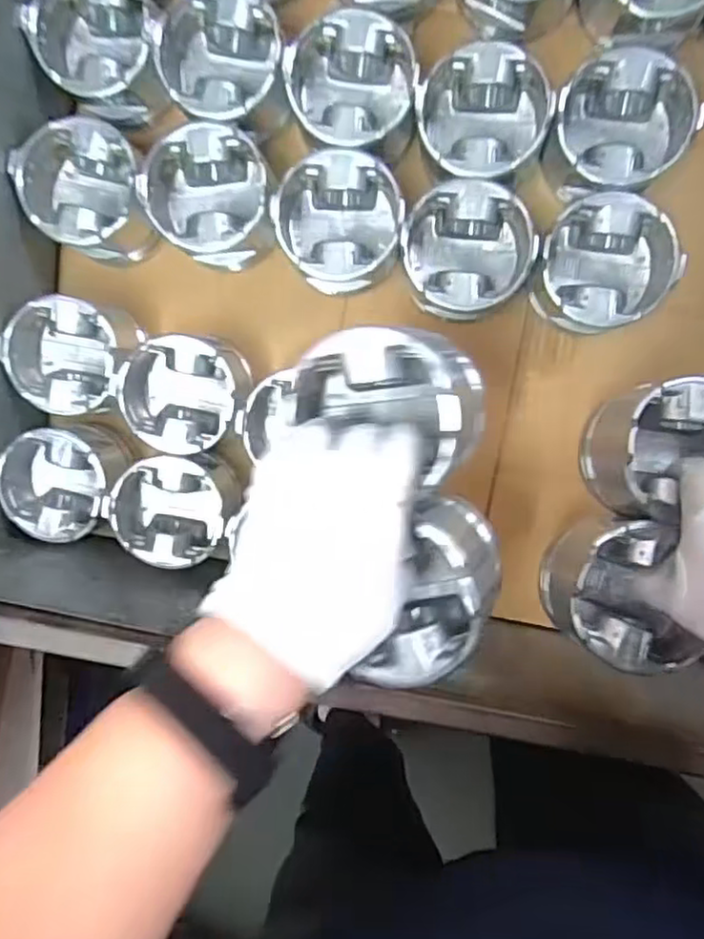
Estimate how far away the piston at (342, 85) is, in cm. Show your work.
Edge pixels: (350, 7), (350, 148)
Real span ≈ 11.4 cm
Span in the image = 148 - 7 = 141 px
Focal length ≈ 670 px
Depth = focal length × real span / span in the image = 670 × 11.4 / 141 = 54.2 cm
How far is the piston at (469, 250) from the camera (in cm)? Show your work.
Edge pixels: (468, 179), (468, 320)
Real span ≈ 11.5 cm
Span in the image = 320 - 179 = 141 px
Depth = focal length × real span / span in the image = 670 × 11.5 / 141 = 54.6 cm
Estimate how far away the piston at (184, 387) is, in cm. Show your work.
Edge pixels: (116, 390), (251, 389)
Real span ≈ 12.0 cm
Span in the image = √((251 - 116)² + (390 - 389)²) = 135 px
Depth = focal length × real span / span in the image = 670 × 12.0 / 135 = 59.6 cm
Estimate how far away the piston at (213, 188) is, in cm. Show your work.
Edge pixels: (207, 122), (207, 265)
Real span ≈ 12.1 cm
Span in the image = 265 - 122 = 143 px
Depth = focal length × real span / span in the image = 670 × 12.1 / 143 = 56.7 cm
